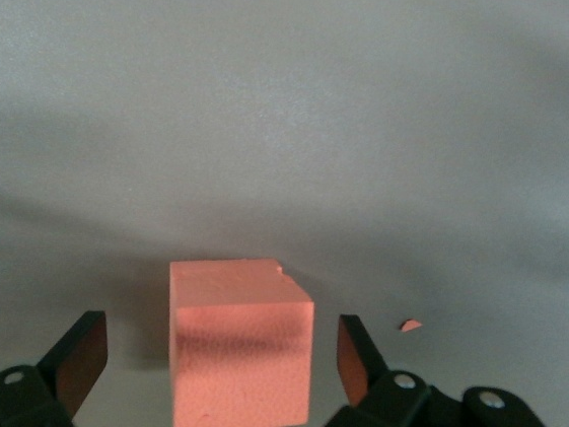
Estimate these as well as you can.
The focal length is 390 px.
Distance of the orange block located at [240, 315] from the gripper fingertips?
~19mm.

